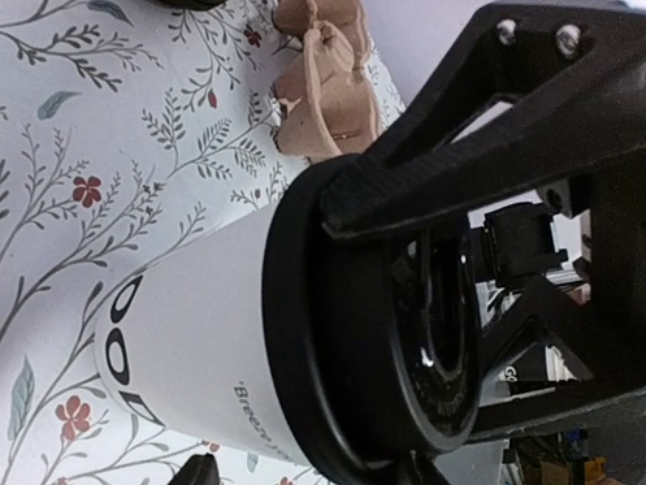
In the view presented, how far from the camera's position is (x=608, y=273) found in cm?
12.4

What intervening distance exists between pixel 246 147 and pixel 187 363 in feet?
0.571

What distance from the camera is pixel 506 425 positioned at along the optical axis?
0.119 m

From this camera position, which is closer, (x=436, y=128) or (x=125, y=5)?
(x=436, y=128)

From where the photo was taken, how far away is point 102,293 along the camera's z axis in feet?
0.516

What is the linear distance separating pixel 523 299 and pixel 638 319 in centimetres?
4.9

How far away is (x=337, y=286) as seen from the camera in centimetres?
8.4

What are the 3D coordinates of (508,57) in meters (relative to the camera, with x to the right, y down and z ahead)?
(0.046, -0.045, 0.096)

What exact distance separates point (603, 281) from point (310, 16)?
250mm

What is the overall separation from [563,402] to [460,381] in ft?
0.135

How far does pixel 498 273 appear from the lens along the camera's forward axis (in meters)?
0.430

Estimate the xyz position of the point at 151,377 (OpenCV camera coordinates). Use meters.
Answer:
(-0.049, 0.039, 0.116)

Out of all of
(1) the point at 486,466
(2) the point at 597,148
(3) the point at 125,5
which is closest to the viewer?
(2) the point at 597,148

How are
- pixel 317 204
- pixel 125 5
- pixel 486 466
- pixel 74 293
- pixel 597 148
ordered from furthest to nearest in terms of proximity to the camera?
1. pixel 486 466
2. pixel 125 5
3. pixel 74 293
4. pixel 317 204
5. pixel 597 148

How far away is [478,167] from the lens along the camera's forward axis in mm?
72

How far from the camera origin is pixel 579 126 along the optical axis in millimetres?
65

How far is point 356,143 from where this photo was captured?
1.052 ft

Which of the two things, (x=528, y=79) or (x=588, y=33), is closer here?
(x=588, y=33)

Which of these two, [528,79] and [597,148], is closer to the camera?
[597,148]

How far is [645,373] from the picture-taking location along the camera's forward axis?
0.363 feet

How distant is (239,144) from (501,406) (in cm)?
19.5

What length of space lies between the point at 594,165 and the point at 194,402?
104 millimetres

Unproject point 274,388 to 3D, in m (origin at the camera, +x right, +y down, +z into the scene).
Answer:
(-0.009, 0.028, 0.082)
